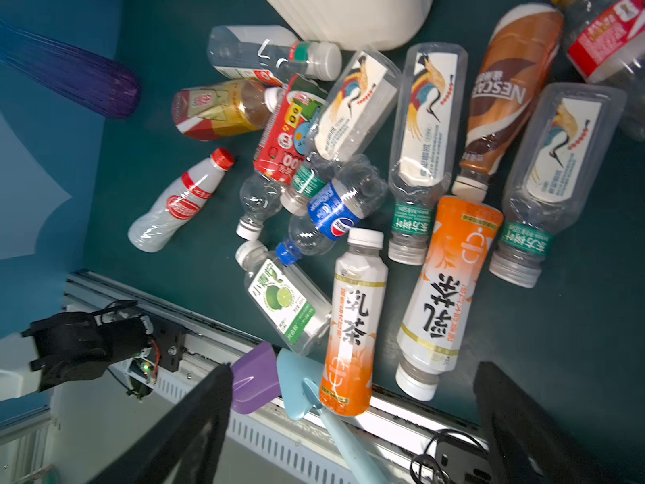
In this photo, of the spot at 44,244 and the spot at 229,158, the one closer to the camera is the spot at 229,158.
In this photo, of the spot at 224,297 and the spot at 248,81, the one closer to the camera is the spot at 248,81.
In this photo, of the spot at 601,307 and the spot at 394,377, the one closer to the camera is the spot at 601,307.
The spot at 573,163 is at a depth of 192 millimetres.
